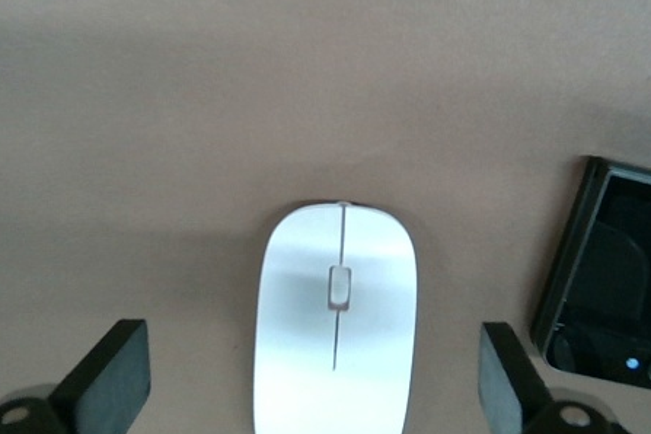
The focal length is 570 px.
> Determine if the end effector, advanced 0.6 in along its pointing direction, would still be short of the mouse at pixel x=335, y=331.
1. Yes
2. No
1. Yes
